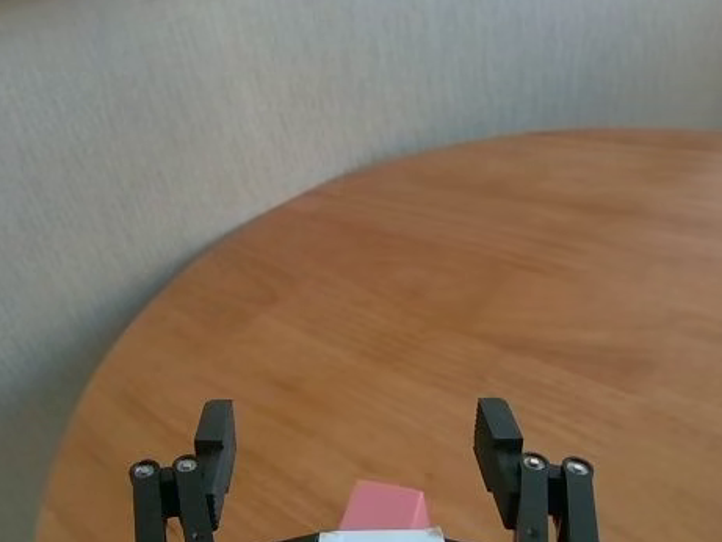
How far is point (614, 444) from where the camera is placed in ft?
0.994

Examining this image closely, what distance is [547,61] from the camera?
718mm

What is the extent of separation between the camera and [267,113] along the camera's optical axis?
1.741 ft

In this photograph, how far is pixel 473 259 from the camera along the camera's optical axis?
0.448 metres

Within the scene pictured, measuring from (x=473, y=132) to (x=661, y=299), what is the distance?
1.183ft

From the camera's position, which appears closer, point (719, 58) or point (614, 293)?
point (614, 293)

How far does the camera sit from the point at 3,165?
1.374 feet

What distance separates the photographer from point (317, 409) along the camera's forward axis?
0.354m

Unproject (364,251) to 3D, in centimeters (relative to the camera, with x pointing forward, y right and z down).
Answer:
(48.3, 0.2, -1.6)

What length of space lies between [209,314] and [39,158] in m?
0.169

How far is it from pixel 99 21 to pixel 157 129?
0.090m

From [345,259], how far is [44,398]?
0.282 metres

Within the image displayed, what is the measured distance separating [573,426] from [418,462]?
79 mm

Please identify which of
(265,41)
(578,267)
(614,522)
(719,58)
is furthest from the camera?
(719,58)

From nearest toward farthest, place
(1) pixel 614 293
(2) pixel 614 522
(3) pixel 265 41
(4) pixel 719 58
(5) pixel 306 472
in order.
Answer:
(2) pixel 614 522 → (5) pixel 306 472 → (1) pixel 614 293 → (3) pixel 265 41 → (4) pixel 719 58

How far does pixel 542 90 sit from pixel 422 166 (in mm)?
244

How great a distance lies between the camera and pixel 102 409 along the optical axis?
1.264 feet

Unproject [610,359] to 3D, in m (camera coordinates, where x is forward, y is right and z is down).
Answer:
(0.346, 0.135, 0.048)

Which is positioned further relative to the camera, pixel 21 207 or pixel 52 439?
pixel 52 439

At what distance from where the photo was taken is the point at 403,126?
628 millimetres

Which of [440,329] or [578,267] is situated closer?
[440,329]

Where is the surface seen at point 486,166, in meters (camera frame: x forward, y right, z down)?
(0.558, 0.111, -0.094)

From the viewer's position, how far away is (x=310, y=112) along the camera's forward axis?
0.557m
